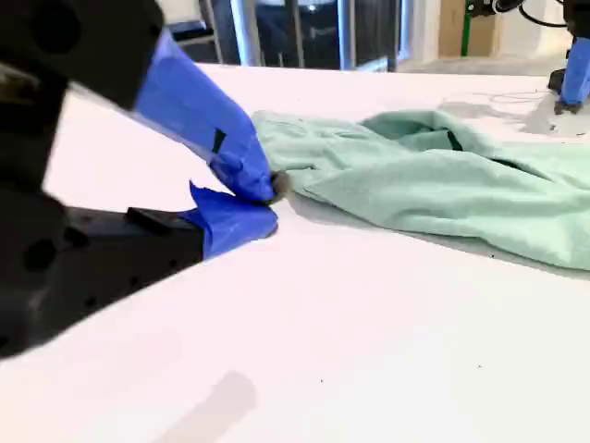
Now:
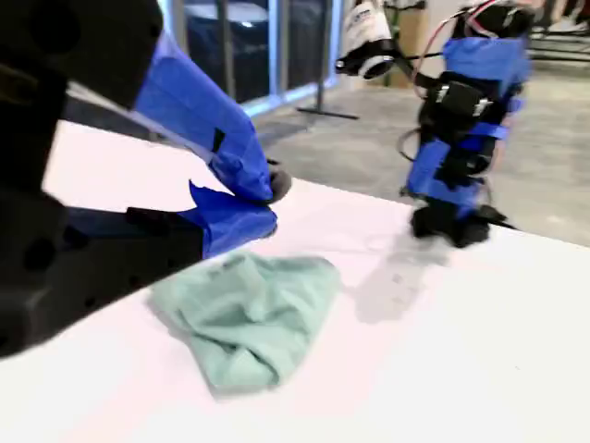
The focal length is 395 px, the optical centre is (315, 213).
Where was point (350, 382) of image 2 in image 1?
[470, 275]
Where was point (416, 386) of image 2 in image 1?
[575, 283]
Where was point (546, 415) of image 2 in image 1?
out of view
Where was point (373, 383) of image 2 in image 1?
[505, 277]
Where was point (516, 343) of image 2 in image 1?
out of view
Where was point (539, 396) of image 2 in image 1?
out of view
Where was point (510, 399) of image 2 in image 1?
out of view
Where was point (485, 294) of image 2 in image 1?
out of view
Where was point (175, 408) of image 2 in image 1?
[233, 282]
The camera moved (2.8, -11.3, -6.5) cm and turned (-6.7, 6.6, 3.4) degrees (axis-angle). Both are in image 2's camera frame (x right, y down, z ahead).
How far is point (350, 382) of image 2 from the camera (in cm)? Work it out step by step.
In image 1: (470, 275)
Lens distortion: too large to triangulate
Depth ~ 25.6 cm
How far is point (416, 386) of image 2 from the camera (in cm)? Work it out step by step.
In image 1: (575, 283)
Lens distortion: too large to triangulate
Depth ~ 25.3 cm
